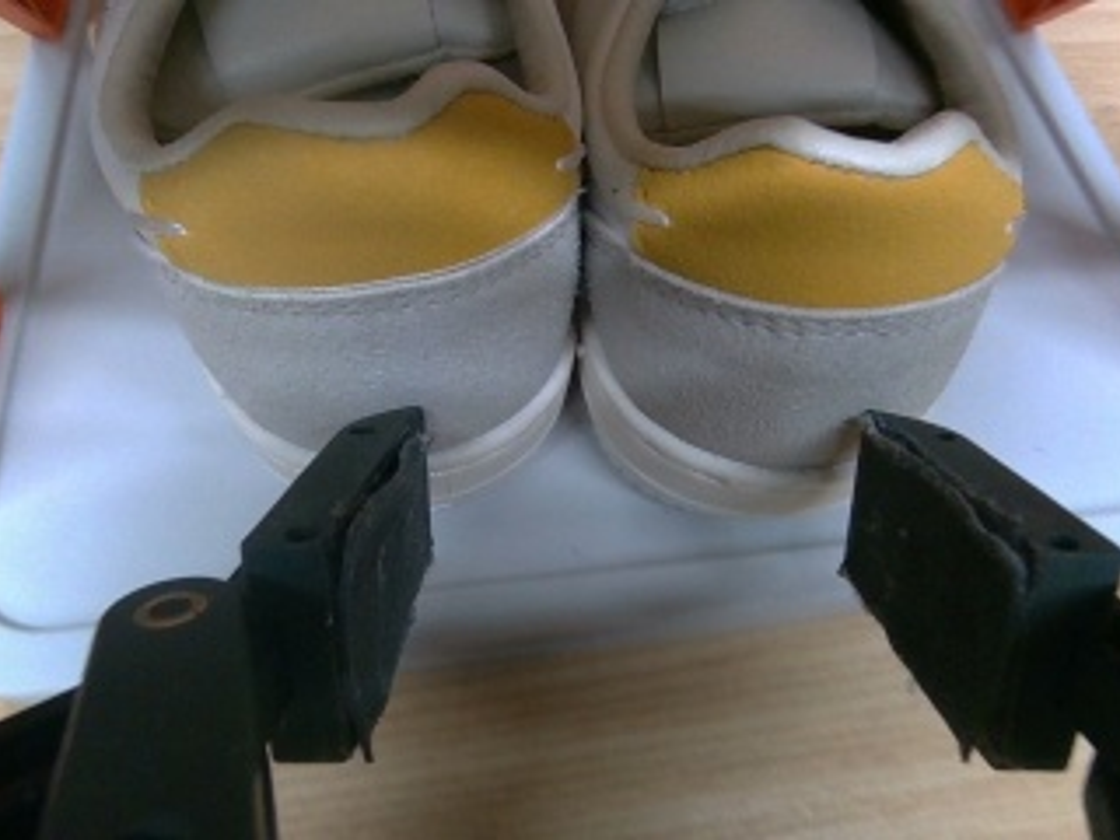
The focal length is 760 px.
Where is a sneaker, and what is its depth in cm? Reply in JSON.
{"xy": [337, 145], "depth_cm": 7.8}
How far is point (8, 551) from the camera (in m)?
0.121
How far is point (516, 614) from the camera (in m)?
0.124
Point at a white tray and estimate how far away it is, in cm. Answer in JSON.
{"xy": [120, 488], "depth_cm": 12.7}
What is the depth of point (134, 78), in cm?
9.4
